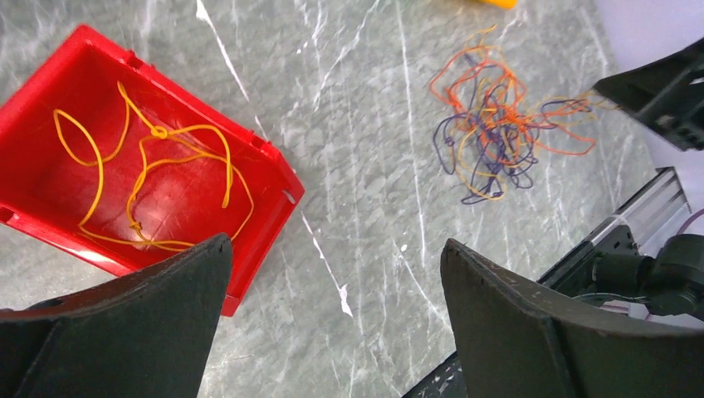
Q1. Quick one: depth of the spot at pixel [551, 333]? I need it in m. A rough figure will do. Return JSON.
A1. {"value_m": 0.07}

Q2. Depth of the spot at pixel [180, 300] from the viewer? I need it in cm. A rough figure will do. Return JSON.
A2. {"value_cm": 10}

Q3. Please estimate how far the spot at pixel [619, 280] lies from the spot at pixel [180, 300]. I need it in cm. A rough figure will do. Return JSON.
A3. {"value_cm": 54}

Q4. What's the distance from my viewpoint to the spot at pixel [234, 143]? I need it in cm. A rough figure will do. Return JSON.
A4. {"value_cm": 25}

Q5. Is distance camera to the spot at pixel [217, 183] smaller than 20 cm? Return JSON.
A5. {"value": false}

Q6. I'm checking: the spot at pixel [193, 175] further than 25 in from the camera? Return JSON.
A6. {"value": false}

